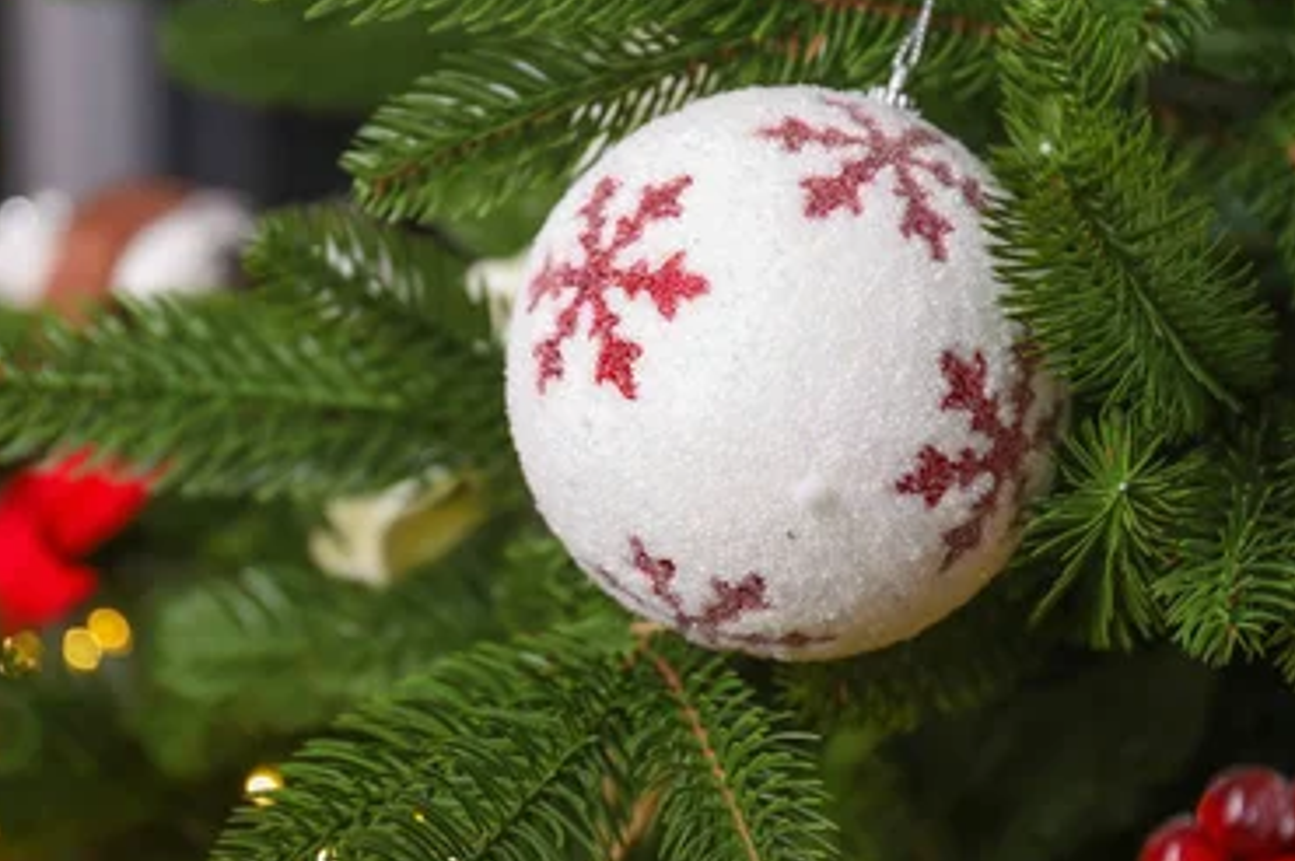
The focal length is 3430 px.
Prompt: So how far is pixel [327, 390] from the white christmas ball ornament at [782, 376]? A rough figure will do. Tell me briefly.
Response: From pixel [327, 390] to the white christmas ball ornament at [782, 376] it is 13 cm.

Prompt: What depth would a depth sensor at the camera report for the white christmas ball ornament at [782, 376]? A rough figure will do. Tell me briefly.
Response: Measured from the camera, the white christmas ball ornament at [782, 376] is 46 cm away.

Prompt: Tell me whether pixel [1170, 687] is closer to the camera than pixel [999, 253]. Yes or no?
Response: no

Prompt: Find the depth of pixel [271, 645]. A rough figure will do. Tell me briefly.
Response: The depth of pixel [271, 645] is 61 cm.

Prompt: Depth reading at pixel [327, 390]? A rough figure will do. Tell me briefly.
Response: From the lens, pixel [327, 390] is about 57 cm away.

